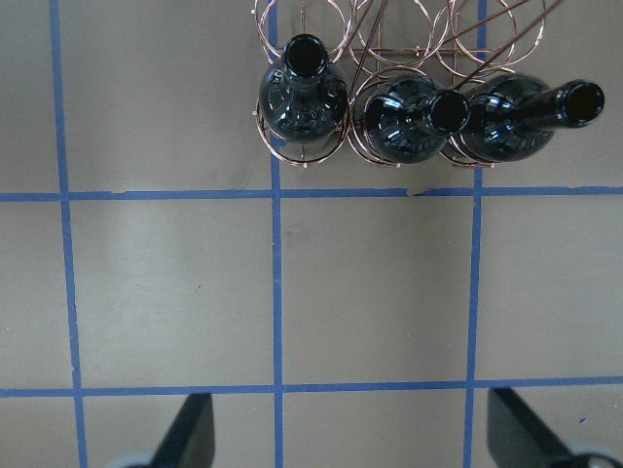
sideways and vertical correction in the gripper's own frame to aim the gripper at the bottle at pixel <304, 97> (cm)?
Left by 2.0 centimetres, then up by 14.1 centimetres.
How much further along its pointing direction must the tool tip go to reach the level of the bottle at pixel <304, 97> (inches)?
7.1 inches.
